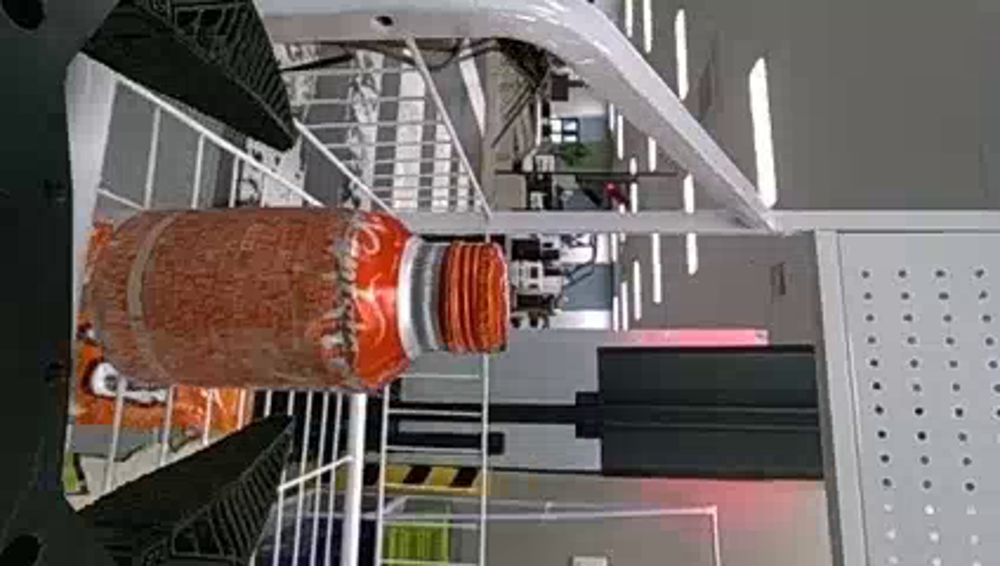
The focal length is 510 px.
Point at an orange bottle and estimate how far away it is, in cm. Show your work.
Location: (248, 303)
Edge pixels: (295, 386), (301, 211)
Size in the image = √((301 − 295)² + (386 − 211)²) = 175 px
Actual size ≈ 5.5 cm
Depth = focal length × actual size / size in the image = 510 × 5.5 / 175 = 16.0 cm
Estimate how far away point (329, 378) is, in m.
0.157
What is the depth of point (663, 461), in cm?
126.4
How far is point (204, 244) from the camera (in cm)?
15.7
